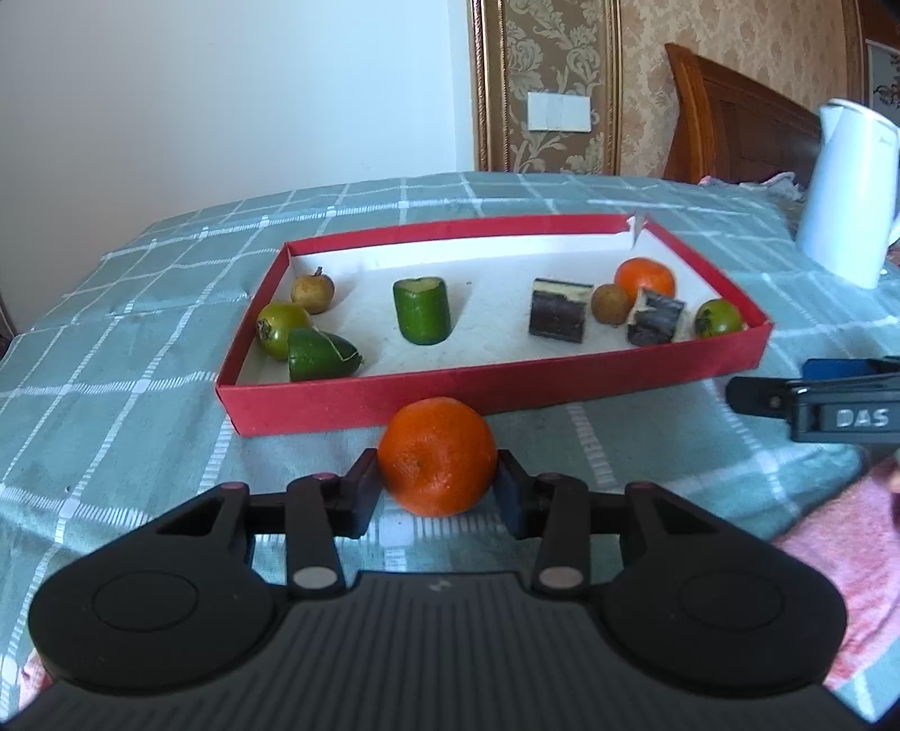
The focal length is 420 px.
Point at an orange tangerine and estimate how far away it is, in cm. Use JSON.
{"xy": [436, 456], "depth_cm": 12.9}
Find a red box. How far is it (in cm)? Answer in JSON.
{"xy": [359, 401], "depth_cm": 18.1}
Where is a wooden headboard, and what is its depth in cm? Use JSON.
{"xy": [730, 123], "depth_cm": 89.3}
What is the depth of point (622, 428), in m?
0.187
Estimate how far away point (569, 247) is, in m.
0.345
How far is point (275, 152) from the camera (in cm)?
74.4
